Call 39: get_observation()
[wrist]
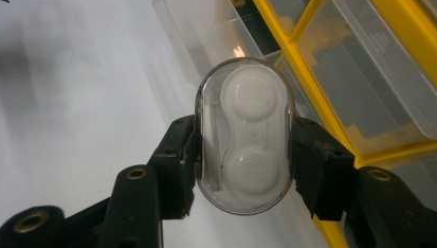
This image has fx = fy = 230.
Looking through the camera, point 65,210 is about 10.6 in away.
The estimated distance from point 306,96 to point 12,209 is 13.7 in.
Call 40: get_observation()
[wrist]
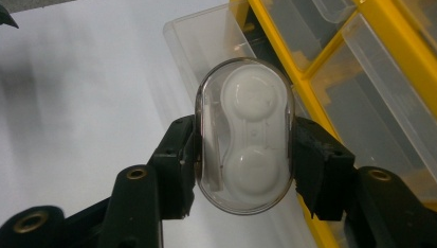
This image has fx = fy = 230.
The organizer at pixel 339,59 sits 6.7 in from the camera.
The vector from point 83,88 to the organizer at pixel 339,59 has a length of 12.6 in.
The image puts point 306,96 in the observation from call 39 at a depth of 8.4 in.
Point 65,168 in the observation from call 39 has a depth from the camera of 11.2 in.
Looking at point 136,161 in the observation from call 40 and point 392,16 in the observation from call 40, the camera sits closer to point 392,16 in the observation from call 40.
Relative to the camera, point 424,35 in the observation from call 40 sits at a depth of 4.4 in.
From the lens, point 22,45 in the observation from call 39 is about 13.0 in away.
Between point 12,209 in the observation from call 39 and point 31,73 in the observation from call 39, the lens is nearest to point 12,209 in the observation from call 39.
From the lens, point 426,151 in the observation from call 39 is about 5.0 in away.
